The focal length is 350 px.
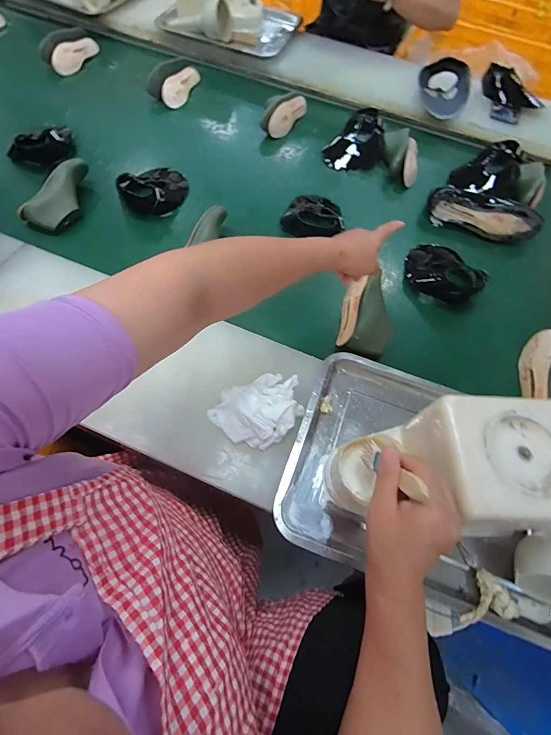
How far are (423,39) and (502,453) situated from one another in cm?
153.6

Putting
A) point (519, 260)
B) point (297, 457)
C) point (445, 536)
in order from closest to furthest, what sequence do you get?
point (445, 536), point (297, 457), point (519, 260)

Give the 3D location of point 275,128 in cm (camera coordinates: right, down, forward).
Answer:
(-0.1, -64.7, 96.0)

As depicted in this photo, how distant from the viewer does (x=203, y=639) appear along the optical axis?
0.286 m

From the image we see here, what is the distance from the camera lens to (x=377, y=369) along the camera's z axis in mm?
580

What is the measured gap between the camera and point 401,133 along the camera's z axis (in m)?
0.924

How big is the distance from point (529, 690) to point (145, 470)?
2.635 feet

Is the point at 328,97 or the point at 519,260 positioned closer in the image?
the point at 519,260

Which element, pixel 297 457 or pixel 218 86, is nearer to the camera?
pixel 297 457

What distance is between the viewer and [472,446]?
36.6 centimetres

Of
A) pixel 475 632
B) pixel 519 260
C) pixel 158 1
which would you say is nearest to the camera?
pixel 475 632

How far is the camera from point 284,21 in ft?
3.848

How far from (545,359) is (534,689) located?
602 millimetres

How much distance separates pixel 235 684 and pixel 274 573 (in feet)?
2.759

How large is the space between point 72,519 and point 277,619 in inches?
12.42

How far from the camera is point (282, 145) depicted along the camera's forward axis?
3.201 feet

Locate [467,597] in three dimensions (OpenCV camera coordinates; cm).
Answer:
(24.0, 28.8, 44.4)

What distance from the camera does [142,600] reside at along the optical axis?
26.1 cm

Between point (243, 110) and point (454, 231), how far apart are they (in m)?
0.714

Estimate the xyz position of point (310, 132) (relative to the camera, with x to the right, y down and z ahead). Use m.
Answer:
(0.101, -0.670, 1.011)

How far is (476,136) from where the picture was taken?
37.80 inches

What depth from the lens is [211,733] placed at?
242mm

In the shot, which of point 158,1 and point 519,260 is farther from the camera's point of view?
point 158,1
